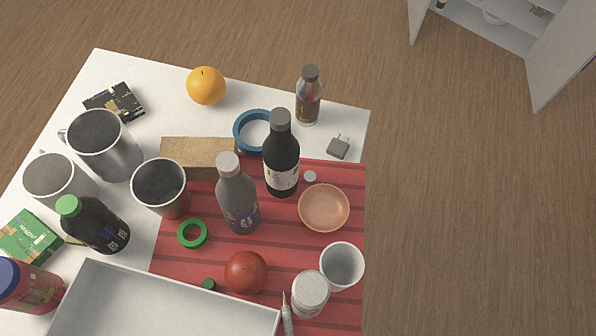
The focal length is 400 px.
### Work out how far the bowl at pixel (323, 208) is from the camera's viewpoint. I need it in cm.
~73.6 cm

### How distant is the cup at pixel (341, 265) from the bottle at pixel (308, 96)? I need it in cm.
~29.9 cm

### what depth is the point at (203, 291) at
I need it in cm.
~61.8 cm

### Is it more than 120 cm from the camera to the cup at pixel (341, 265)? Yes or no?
no

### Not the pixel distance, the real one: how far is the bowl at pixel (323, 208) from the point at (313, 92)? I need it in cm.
~21.0 cm

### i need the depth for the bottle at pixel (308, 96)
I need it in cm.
~72.2 cm

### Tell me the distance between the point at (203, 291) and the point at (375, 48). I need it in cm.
~178.6 cm

